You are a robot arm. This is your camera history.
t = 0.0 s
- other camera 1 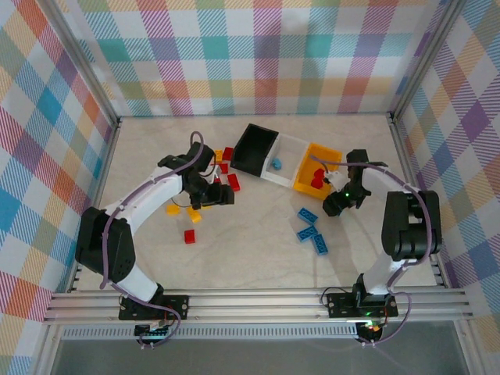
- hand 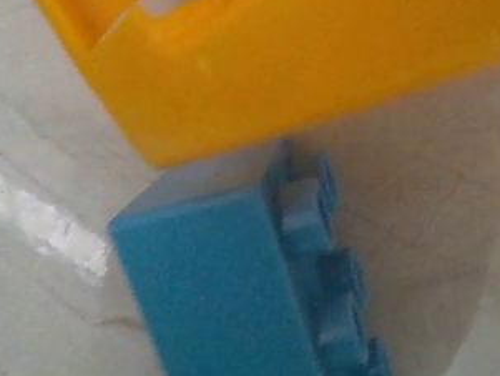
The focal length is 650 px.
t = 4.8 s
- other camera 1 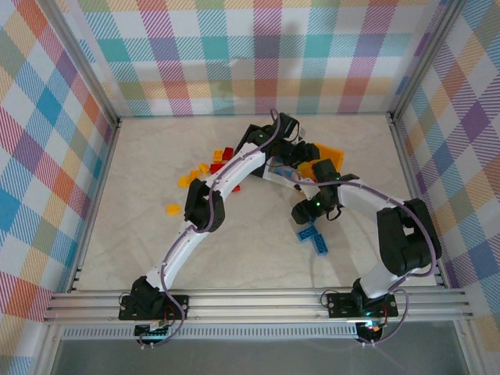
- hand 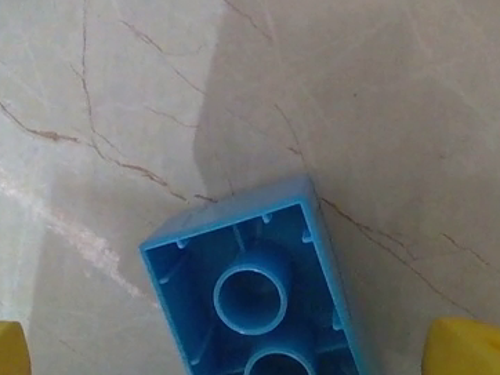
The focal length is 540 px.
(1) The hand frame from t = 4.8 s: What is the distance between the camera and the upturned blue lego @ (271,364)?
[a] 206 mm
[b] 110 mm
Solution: b
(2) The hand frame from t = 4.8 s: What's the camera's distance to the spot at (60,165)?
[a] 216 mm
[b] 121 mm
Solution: b
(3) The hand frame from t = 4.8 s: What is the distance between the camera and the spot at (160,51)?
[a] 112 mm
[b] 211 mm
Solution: a
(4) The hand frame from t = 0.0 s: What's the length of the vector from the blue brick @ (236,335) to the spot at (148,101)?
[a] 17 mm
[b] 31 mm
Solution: b
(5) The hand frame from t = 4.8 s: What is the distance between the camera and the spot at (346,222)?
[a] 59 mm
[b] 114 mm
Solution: b
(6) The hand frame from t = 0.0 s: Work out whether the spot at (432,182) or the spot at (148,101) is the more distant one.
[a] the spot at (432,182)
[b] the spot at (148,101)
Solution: a
